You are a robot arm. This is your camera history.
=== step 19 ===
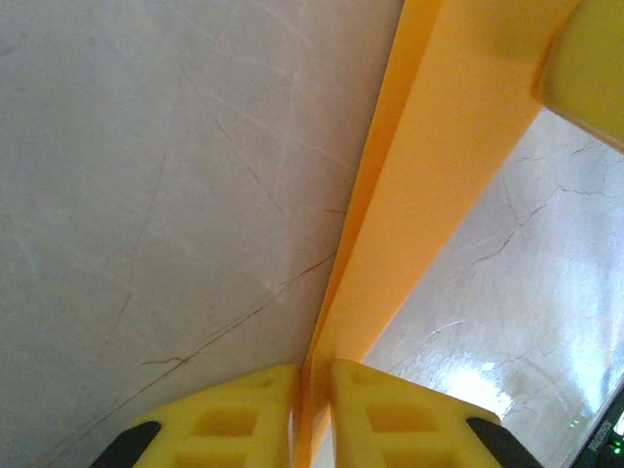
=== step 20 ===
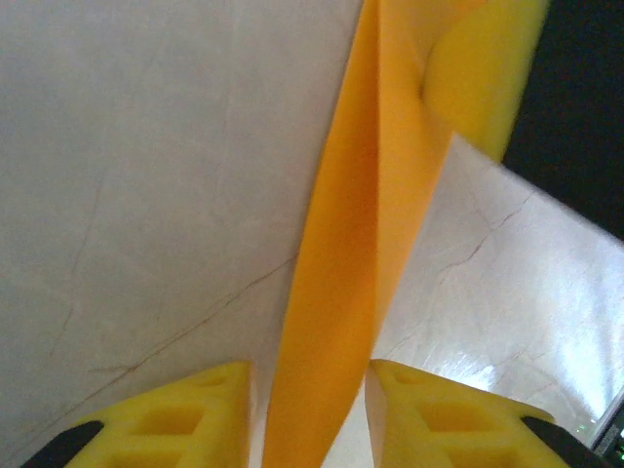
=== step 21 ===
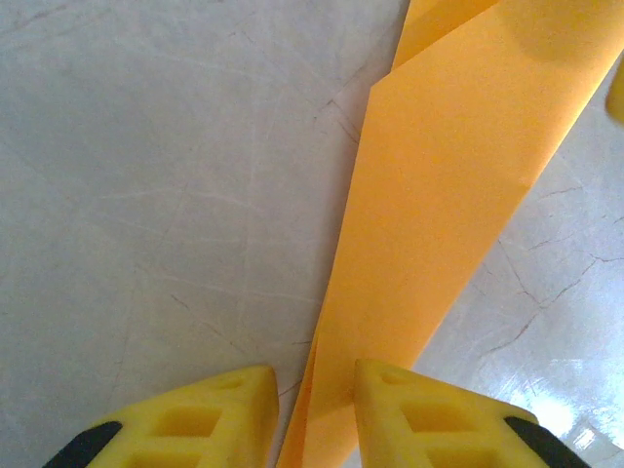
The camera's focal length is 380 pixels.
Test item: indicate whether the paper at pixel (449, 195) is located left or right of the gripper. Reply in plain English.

It's right for the paper at pixel (449, 195).

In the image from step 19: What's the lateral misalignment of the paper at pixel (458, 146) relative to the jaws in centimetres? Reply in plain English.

Roughly 4.1 centimeters to the right.

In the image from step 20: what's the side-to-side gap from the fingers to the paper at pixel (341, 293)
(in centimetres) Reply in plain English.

0.9 centimeters to the right, more or less.

